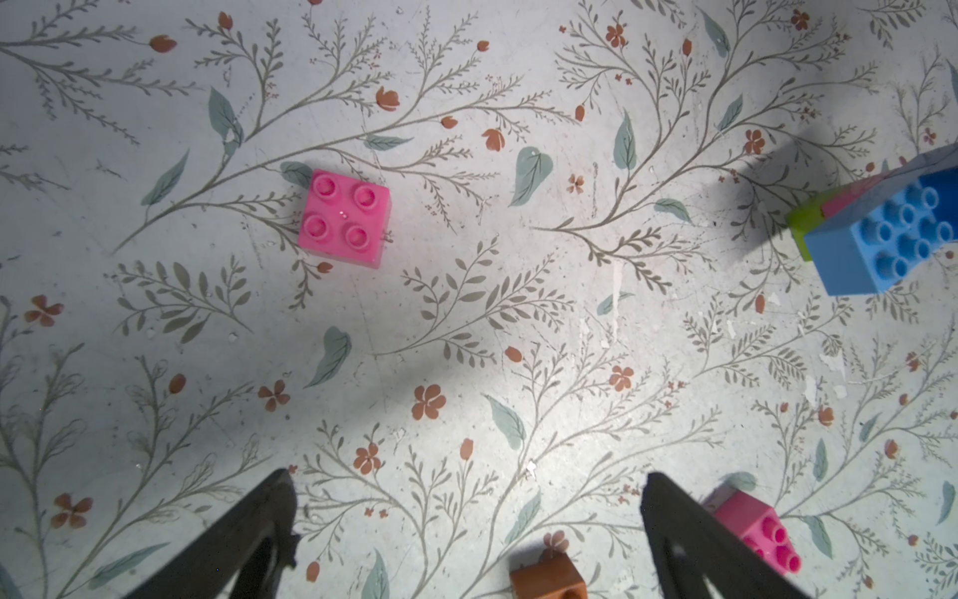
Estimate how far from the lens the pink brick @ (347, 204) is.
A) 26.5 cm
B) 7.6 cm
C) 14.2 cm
C) 14.2 cm
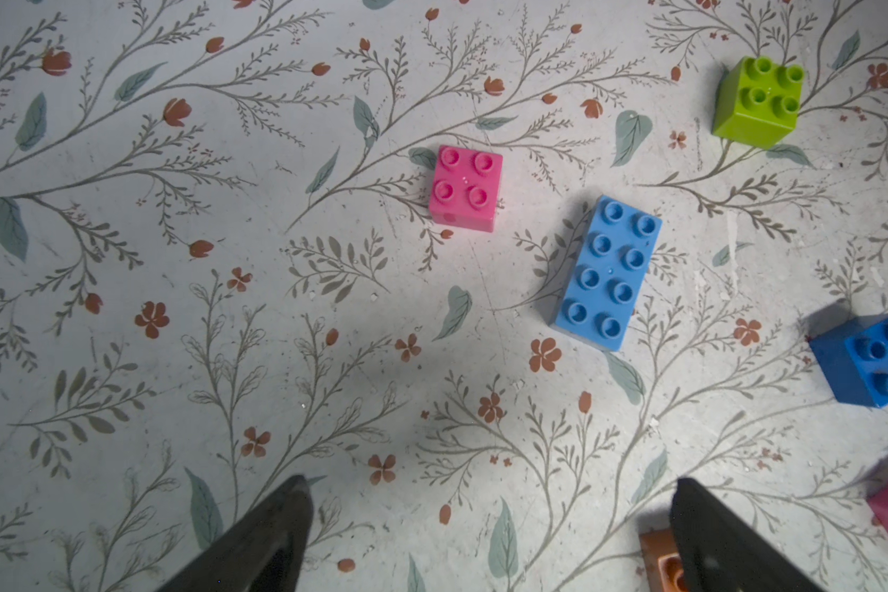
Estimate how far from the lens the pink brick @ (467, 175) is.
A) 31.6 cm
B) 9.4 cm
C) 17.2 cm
C) 17.2 cm
